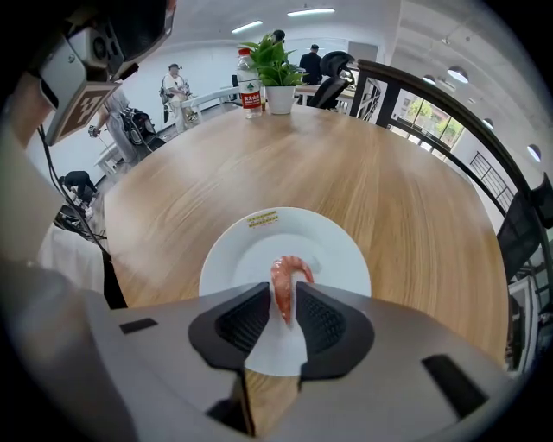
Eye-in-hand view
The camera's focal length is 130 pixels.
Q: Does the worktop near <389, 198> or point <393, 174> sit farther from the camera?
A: Between the worktop near <389, 198> and point <393, 174>, the object deeper in the scene is point <393, 174>.
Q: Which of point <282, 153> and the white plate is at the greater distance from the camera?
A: From the camera's viewpoint, the farther of point <282, 153> and the white plate is point <282, 153>.
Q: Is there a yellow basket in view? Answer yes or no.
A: No.
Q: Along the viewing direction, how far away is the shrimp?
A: From the lens, the shrimp is about 4.2 in away.
